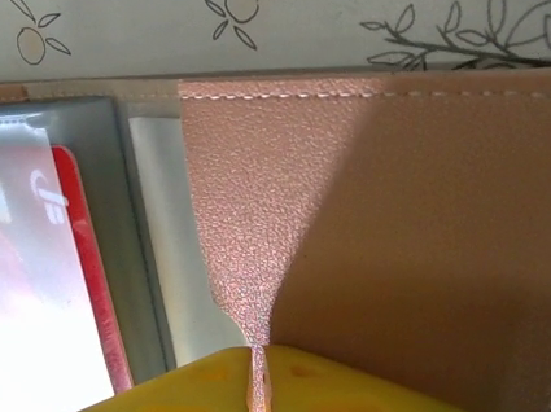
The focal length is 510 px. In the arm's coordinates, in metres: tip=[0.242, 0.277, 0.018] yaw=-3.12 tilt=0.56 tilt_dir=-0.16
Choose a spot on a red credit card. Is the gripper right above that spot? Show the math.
Red credit card: pixel (62, 157)
Where the gripper would land: (277, 348)
Gap right in the image: about -0.033 m
Gap up in the image: about 0.039 m
Image right, in the arm's axes = (cos(yaw), sin(yaw)) = (cos(-3.12), sin(-3.12)) = (-1.000, -0.022)
Image up, in the arm's axes = (-sin(yaw), cos(yaw)) = (0.022, -1.000)
Move = gap right * image right + gap up * image up = -0.033 * (-1.000, -0.022) + 0.039 * (0.022, -1.000) = (0.034, -0.038) m
Goal = tip + move = (0.242, 0.277) + (0.034, -0.038) = (0.276, 0.239) m
Length of the move = sqrt(0.034^2 + (-0.038)^2) = 0.051 m
Lined up (within 0.02 m)? 0.051 >= 0.02, so no
